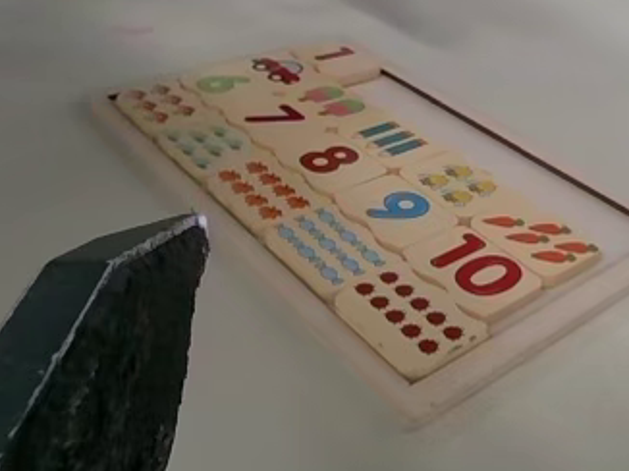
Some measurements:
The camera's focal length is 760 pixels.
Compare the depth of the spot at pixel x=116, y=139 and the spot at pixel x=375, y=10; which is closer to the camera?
The spot at pixel x=116, y=139.
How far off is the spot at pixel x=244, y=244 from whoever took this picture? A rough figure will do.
241 millimeters.
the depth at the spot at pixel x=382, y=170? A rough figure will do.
272 millimeters.
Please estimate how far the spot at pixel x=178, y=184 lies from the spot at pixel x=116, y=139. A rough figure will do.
43 millimeters.
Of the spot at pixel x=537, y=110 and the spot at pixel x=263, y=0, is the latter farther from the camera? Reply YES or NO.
YES.
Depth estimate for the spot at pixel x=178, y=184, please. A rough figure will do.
267 millimeters.
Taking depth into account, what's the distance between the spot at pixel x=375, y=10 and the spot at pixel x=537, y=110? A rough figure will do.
135 millimeters.
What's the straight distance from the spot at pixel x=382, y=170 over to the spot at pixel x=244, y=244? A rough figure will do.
62 millimeters.
